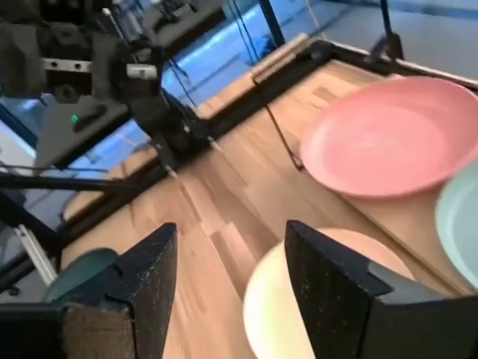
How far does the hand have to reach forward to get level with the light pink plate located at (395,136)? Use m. The light pink plate located at (395,136): 0.303 meters.
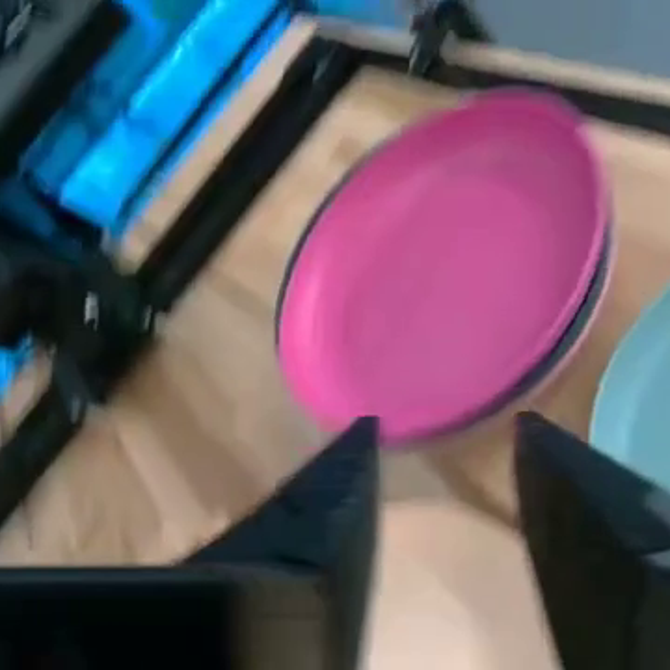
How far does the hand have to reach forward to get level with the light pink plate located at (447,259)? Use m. The light pink plate: 0.221 meters.
